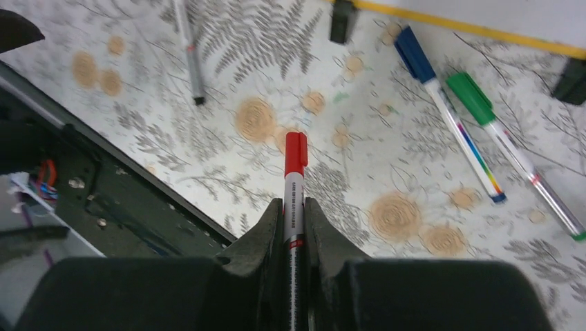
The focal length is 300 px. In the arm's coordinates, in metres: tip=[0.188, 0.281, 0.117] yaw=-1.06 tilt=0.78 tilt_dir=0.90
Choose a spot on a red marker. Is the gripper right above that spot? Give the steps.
Red marker: pixel (296, 145)
Going straight down, the gripper lands at: (342, 170)
Offset right in the image ≈ -0.011 m
Offset up in the image ≈ 0.027 m
Image right, in the arm's axes = (cos(yaw), sin(yaw)) = (cos(-1.06), sin(-1.06)) = (0.489, -0.872)
Image up, in the arm's axes = (-sin(yaw), cos(yaw)) = (0.872, 0.489)
Move = offset right × image right + offset up × image up = -0.011 × (0.489, -0.872) + 0.027 × (0.872, 0.489) = (0.018, 0.023) m
Goal = tip + move = (0.188, 0.281) + (0.018, 0.023) = (0.206, 0.304) m
Length of the move = √(0.018² + 0.023²) = 0.029 m
Lined up (within 0.02 m)? 0.029 ≥ 0.02, so no
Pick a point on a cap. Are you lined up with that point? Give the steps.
Cap: pixel (460, 83)
Going straight down, the gripper lands at: (342, 170)
Offset right in the image ≈ 0.082 m
Offset up in the image ≈ 0.066 m
Image right, in the arm's axes = (cos(yaw), sin(yaw)) = (cos(-1.06), sin(-1.06)) = (0.489, -0.872)
Image up, in the arm's axes = (-sin(yaw), cos(yaw)) = (0.872, 0.489)
Move = offset right × image right + offset up × image up = 0.082 × (0.489, -0.872) + 0.066 × (0.872, 0.489) = (0.098, -0.039) m
Goal = tip + move = (0.188, 0.281) + (0.098, -0.039) = (0.286, 0.242) m
Length of the move = √(0.098² + (-0.039)²) = 0.105 m
Lined up (within 0.02 m)? 0.105 ≥ 0.02, so no
